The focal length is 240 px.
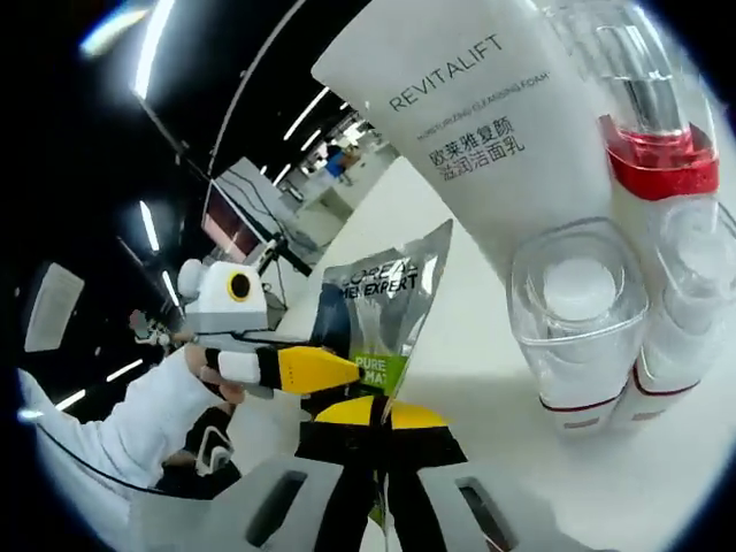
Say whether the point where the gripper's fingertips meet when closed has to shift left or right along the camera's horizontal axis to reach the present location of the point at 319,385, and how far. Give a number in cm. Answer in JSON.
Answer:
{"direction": "left", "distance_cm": 4.7}

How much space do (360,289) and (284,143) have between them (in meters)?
5.196

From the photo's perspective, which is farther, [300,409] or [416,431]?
[300,409]

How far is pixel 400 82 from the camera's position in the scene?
0.132ft

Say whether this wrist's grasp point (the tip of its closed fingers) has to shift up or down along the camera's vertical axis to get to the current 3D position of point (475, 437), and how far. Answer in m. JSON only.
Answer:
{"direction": "down", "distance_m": 0.041}

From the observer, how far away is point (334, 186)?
2958mm

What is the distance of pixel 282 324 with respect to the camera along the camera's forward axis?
1.728 ft

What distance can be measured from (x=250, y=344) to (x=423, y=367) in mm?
138

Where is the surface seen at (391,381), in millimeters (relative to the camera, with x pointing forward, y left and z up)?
(116, -4, -47)

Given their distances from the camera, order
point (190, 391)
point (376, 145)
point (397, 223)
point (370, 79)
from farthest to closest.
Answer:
point (376, 145) > point (397, 223) > point (190, 391) > point (370, 79)

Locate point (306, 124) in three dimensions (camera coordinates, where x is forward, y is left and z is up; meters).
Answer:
(3.896, 1.515, 3.224)

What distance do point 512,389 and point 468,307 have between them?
0.289ft

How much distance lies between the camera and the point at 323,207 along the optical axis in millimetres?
3592

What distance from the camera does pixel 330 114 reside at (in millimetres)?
3871

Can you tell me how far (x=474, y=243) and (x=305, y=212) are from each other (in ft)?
12.172

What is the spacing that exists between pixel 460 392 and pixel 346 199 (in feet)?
10.391

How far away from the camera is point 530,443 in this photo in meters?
0.100

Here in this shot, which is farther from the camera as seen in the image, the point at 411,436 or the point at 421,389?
the point at 421,389

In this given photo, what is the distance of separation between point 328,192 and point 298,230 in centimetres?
81.8

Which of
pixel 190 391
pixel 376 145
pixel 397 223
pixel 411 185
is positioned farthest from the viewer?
pixel 376 145

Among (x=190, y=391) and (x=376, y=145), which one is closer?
(x=190, y=391)

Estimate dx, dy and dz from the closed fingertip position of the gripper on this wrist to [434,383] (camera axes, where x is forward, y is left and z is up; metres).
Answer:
(0.050, -0.029, -0.020)

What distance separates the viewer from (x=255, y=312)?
0.204m

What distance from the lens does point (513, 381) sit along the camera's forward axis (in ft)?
0.444

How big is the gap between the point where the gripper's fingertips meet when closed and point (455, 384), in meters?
0.058

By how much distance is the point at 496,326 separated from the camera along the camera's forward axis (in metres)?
0.173

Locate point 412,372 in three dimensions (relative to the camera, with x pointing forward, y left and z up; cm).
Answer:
(20.0, -2.5, -7.3)
